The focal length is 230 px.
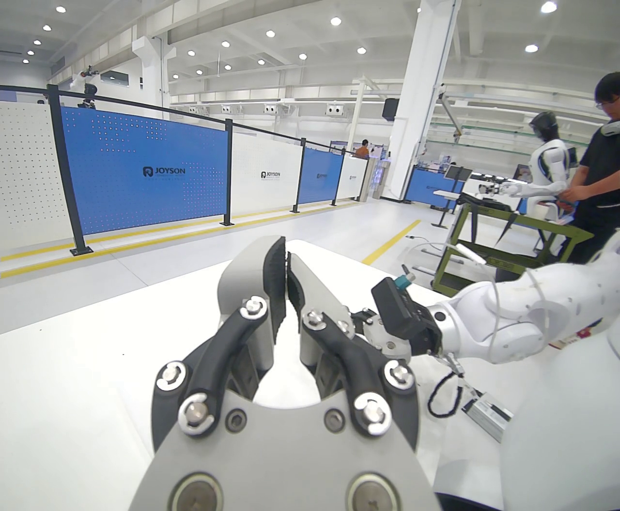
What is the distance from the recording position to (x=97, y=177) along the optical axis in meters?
1.669

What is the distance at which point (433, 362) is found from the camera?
1.392ft

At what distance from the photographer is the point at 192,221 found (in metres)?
2.486

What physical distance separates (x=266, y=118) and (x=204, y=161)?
17.279 feet

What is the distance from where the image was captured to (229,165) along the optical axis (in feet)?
8.499

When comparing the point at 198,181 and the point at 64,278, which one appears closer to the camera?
the point at 64,278

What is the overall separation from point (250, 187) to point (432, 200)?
492.6 centimetres

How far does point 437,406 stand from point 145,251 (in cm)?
211.5

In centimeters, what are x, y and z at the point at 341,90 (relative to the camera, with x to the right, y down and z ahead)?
(130.3, -451.3, 605.0)

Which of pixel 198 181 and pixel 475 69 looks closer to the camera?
pixel 198 181

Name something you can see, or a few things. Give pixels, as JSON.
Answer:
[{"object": "white column", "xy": [421, 96]}]

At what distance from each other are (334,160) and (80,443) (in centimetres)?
472.0

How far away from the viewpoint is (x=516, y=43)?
4.548m

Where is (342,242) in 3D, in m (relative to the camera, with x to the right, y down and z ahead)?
(0.593, -0.191, 2.816)

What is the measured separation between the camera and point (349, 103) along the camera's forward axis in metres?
6.079

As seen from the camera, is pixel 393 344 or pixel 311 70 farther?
pixel 311 70

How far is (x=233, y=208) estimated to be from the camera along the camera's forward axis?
2.874 metres

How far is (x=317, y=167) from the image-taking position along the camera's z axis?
4.014 m
